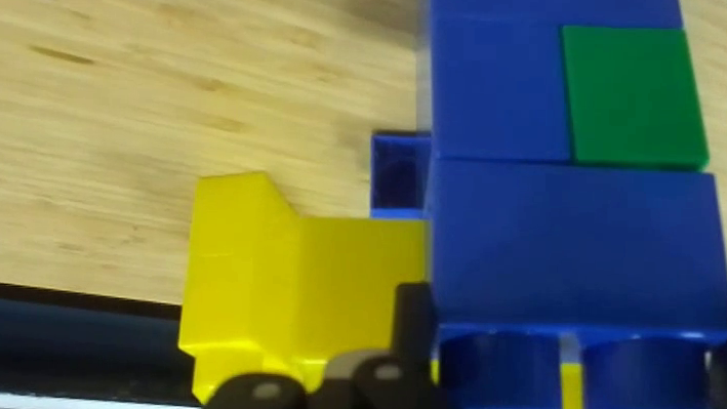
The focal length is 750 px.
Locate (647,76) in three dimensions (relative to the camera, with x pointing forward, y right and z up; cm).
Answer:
(17.2, 6.6, 3.0)

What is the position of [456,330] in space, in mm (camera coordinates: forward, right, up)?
(146, 18, -25)

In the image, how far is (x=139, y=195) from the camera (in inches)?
13.92

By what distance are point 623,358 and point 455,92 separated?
0.227 ft

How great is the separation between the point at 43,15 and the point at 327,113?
0.317 ft

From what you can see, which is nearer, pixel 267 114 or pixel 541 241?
pixel 541 241

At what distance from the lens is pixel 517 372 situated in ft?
0.475

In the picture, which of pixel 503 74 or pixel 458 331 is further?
pixel 503 74

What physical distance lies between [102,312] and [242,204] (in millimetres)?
266

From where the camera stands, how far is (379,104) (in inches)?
11.04

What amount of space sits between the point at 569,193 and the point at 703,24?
4.54 inches

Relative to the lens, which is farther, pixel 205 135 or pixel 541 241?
pixel 205 135

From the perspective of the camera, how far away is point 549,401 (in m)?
0.145

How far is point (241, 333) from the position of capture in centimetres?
29.7

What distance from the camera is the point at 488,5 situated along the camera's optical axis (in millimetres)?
182

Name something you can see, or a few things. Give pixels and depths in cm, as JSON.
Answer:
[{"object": "block tower", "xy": [503, 85], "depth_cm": 17.2}, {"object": "blue block", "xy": [580, 248], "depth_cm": 15.2}]

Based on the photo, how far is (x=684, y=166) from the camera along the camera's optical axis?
161 mm

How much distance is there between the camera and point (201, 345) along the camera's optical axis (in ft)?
0.980
